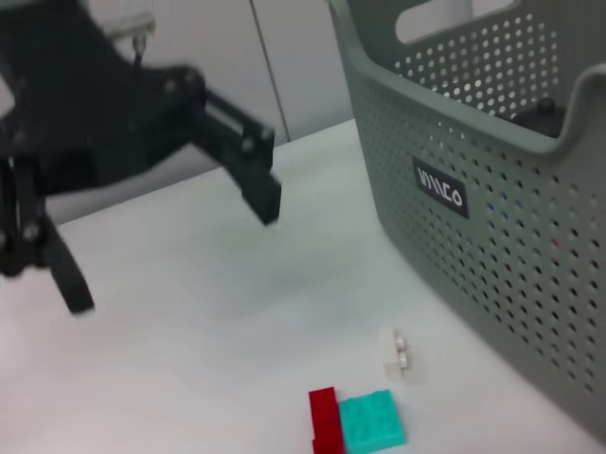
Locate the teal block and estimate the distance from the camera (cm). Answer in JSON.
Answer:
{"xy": [372, 422], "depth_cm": 31.5}

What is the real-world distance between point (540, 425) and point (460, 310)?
84mm

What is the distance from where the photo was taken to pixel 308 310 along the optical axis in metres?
0.423

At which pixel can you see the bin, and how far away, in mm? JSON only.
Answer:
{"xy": [493, 218], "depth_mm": 279}

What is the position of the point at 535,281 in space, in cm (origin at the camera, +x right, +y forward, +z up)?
(10.6, 26.9, -2.4)

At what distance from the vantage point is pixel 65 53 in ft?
0.971

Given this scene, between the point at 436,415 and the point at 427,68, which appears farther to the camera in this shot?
the point at 427,68

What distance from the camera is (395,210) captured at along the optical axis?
417 millimetres

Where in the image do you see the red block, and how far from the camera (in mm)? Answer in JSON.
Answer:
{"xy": [324, 422], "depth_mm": 322}

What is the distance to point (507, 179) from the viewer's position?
0.256 metres

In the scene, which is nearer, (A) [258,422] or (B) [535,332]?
(B) [535,332]

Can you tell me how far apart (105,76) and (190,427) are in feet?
0.702

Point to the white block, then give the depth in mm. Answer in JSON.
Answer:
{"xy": [393, 353], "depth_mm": 348}

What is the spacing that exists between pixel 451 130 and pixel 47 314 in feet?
1.300

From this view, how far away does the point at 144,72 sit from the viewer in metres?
0.317

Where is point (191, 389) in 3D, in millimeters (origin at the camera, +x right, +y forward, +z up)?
(-78, 387, -107)

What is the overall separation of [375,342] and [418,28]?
469mm

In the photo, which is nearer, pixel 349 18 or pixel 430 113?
pixel 430 113

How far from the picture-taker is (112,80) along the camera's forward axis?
30.5 centimetres

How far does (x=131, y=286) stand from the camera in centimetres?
51.4

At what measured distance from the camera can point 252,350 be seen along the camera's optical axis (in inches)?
15.88
